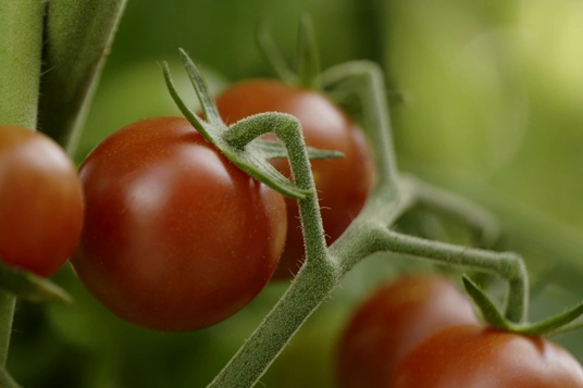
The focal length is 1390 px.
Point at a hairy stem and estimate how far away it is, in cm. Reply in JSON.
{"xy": [467, 260], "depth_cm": 18.6}
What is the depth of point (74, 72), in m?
0.174
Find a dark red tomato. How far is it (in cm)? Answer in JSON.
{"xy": [174, 228], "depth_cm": 16.5}
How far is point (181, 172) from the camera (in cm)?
16.7
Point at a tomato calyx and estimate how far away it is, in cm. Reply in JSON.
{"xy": [246, 135], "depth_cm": 17.1}
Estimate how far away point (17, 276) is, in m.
0.143
